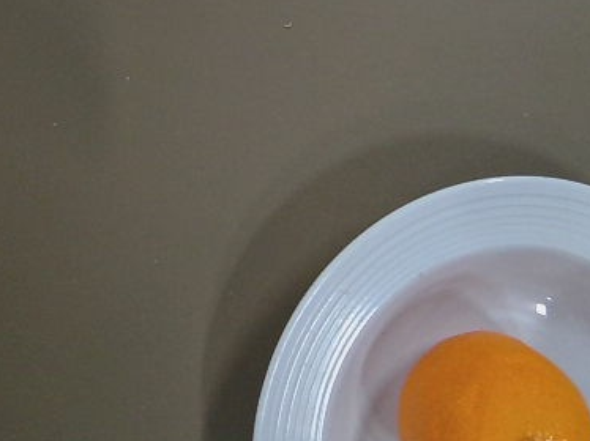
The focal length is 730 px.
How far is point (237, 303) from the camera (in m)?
0.316
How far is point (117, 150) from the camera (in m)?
0.312
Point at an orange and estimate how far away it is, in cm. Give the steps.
Location: (492, 421)
Endpoints: (399, 413), (589, 413)
Size in pixels = 589 - 399 = 190 px
Real size ≈ 7.2 cm
Distance from the camera = focal length * real size / size in pixels = 730 * 7.2 / 190 = 27.7 cm
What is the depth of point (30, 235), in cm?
30.7
